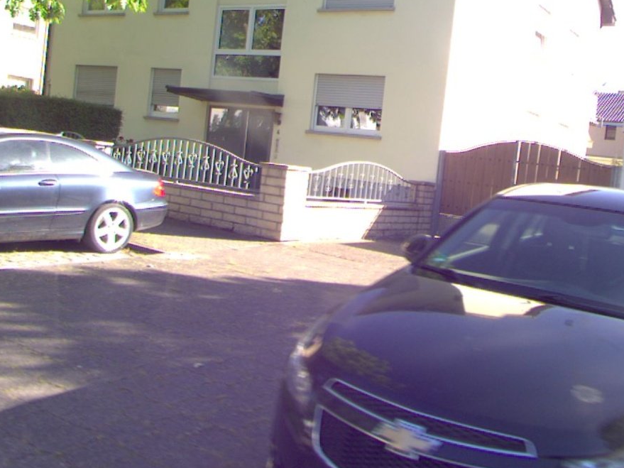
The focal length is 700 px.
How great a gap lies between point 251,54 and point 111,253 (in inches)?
385

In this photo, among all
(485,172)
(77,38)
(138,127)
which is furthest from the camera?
(77,38)

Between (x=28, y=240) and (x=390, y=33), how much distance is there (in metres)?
9.39

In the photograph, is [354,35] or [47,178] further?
[354,35]

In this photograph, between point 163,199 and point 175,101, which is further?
point 175,101

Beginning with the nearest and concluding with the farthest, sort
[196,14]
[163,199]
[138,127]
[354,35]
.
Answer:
[163,199], [354,35], [196,14], [138,127]

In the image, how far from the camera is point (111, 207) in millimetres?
9239

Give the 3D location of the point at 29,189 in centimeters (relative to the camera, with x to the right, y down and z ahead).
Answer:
(-314, -50, 831)

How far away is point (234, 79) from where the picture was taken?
18155 millimetres

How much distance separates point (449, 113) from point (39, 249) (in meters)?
8.75

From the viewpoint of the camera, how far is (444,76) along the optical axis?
47.4ft

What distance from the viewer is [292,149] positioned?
17.0 m

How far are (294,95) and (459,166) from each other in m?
4.72

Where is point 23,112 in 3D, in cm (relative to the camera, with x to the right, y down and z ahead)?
(-610, -252, 1570)

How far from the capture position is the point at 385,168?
43.2ft

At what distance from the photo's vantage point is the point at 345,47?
52.5ft

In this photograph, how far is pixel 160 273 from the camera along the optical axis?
804 centimetres

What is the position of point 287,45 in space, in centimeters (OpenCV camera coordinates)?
(-56, -442, 1704)

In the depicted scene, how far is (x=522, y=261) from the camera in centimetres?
439

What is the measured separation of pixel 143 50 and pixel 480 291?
61.1 feet

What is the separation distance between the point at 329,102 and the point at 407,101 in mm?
2171

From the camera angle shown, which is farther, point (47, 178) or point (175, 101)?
point (175, 101)

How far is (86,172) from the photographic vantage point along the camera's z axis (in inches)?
364
